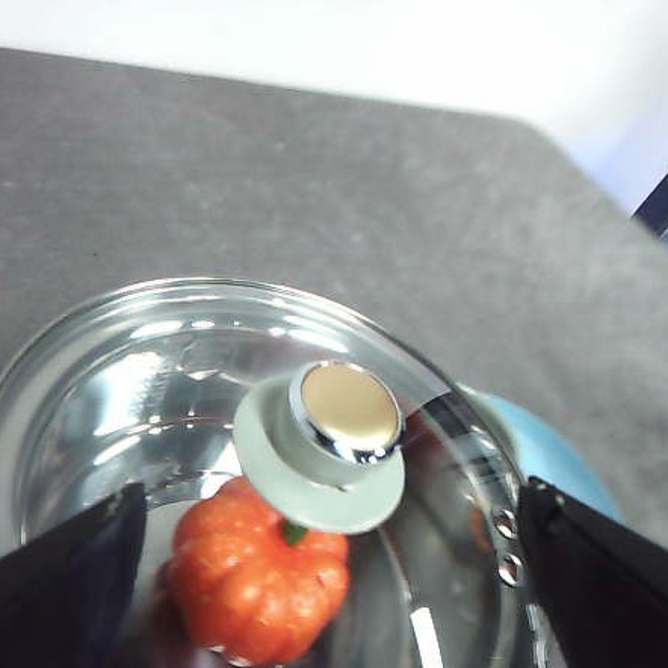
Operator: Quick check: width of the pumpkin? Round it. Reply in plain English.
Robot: It's about 3 inches across.
